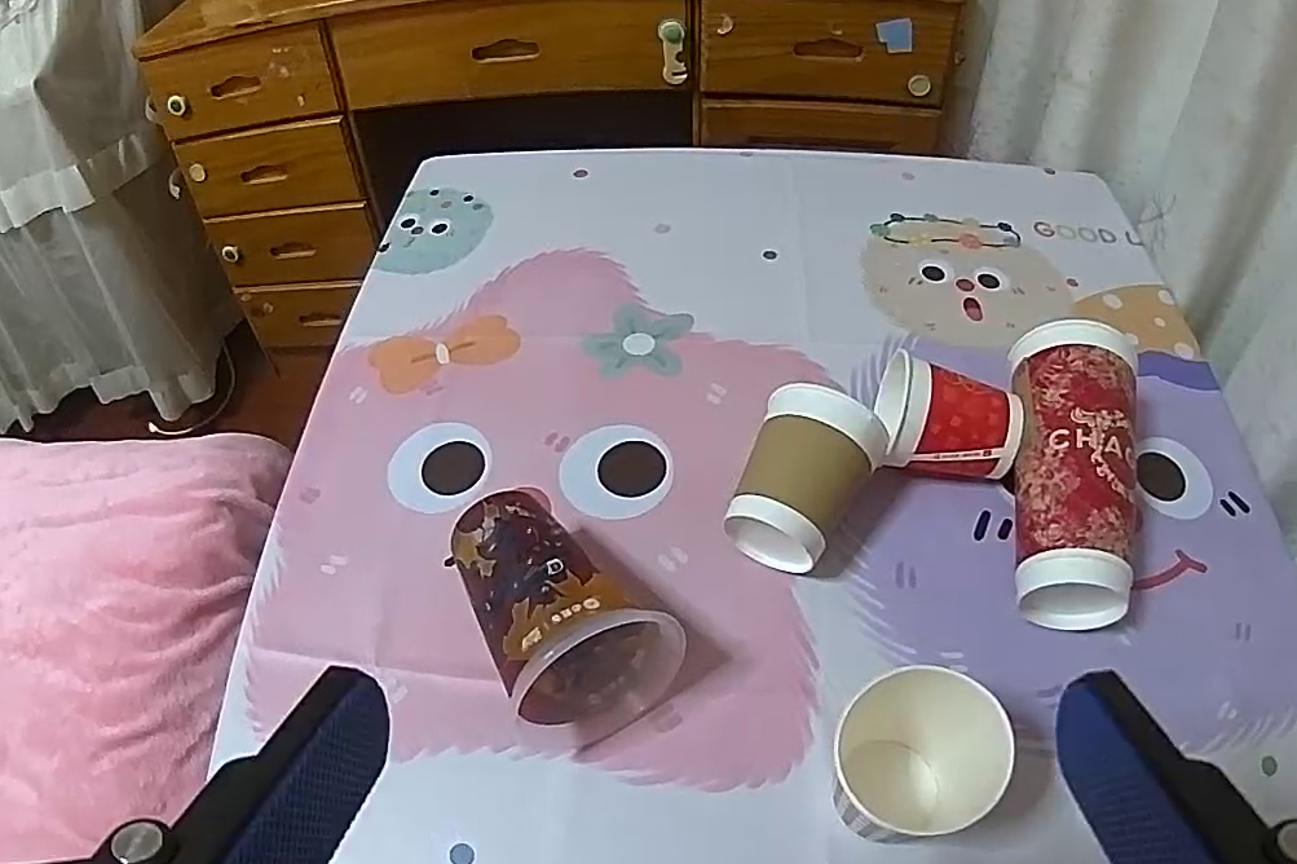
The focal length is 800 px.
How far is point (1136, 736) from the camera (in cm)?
9.0
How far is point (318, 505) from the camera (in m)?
0.46
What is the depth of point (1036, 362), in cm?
46.3
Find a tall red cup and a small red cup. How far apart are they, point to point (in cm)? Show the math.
Tall red cup: pixel (1071, 369), depth: about 44.5 cm
Small red cup: pixel (949, 422), depth: about 44.6 cm
Gap across the image: about 8.5 cm
Depth gap = 44.6 - 44.5 = 0.1 cm
Straight-line distance = sqrt(gap across the image^2 + depth gap^2) = sqrt(8.5^2 + 0.1^2) = 8.5 cm
